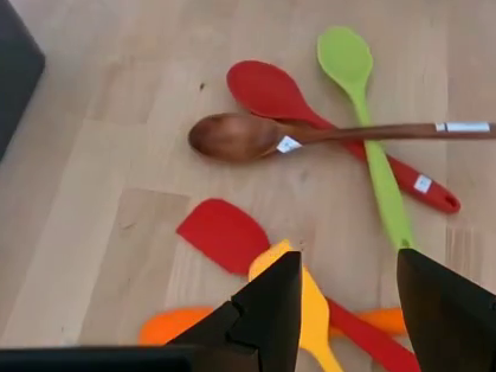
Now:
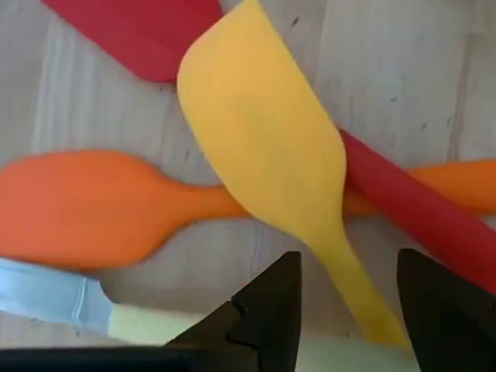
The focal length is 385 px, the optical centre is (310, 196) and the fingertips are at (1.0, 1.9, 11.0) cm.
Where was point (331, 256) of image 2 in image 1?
[325, 359]
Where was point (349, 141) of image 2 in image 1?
[330, 302]
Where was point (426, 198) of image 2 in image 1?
[366, 328]
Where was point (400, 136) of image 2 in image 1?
[352, 297]
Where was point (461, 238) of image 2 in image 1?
[383, 346]
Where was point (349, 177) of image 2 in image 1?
[331, 319]
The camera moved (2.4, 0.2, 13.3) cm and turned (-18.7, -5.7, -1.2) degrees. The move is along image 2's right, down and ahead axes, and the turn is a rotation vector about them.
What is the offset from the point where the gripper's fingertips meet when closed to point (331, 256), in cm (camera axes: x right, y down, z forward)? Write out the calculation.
In image 1: (325, 359)
Lens distortion: small
With the camera's turn undone = (325, 359) rotated by (18.7, 5.7, 1.2) degrees = (359, 226)
Disparity in y = 226 - 256 = -30 px
Pixels from centre = 226 - 196 = 30 px
Depth = (focal length * move down - pixels from centre * move ahead) / disparity = (385 * 0.2 - 30 * 13.3) / (-30) = (77 - 399) / (-30) = -322 / (-30) = 10.7 cm
Right of the camera = (x - centre x) * depth / focal length = (331 - 310) * 10.7 / 385 = 0.6 cm
Down from the camera = (y - centre y) * depth / focal length = (256 - 196) * 10.7 / 385 = 1.7 cm
From the fingertips = (right, down, depth) - fingertips = (0.6, 1.7, 10.7) - (1.0, 1.9, 11.0) = (-0.4, -0.2, -0.3) cm
Would the fingertips close on that exact spot? yes
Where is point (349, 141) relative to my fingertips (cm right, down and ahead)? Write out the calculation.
In image 1: (330, 302)
Lens distortion: small
With the camera's turn undone = (330, 302) rotated by (18.7, 5.7, 1.2) degrees = (367, 175)
Disparity in y = 175 - 141 = 34 px
Pixels from centre = 175 - 196 = -21 px
Depth = (focal length * move down - pixels from centre * move ahead) / disparity = (385 * 0.2 - (-21) * 13.3) / 34 = (77 - (-279.3)) / 34 = 356.3 / 34 = 10.5 cm
Right of the camera = (x - centre x) * depth / focal length = (349 - 310) * 10.5 / 385 = 1.1 cm
Down from the camera = (y - centre y) * depth / focal length = (141 - 196) * 10.5 / 385 = -1.5 cm
From the fingertips = (right, down, depth) - fingertips = (1.1, -1.5, 10.5) - (1.0, 1.9, 11.0) = (0.1, -3.4, -0.5) cm
Would the fingertips close on that exact spot? no
